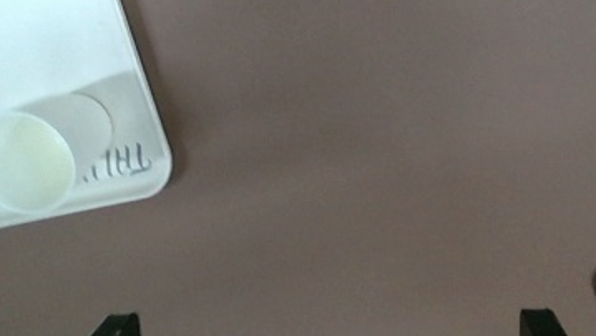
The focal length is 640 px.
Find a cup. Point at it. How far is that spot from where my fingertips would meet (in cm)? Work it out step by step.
Where the fingertips would meet: at (329, 320), depth ≈ 16.4 cm
Cup: at (30, 150), depth ≈ 47.1 cm
Forward = object depth - fingertip depth = 47.1 - 16.4 = 30.7 cm
Right of the fingertips ≈ -24.1 cm
Down from the fingertips ≈ -1.2 cm
Total distance = sqrt(forward^2 + right^2 + down^2) = sqrt(30.7^2 + (-24.1)^2 + (-1.2)^2) = 39.0 cm
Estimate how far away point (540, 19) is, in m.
0.475
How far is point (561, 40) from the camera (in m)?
0.478
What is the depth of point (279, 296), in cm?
55.1
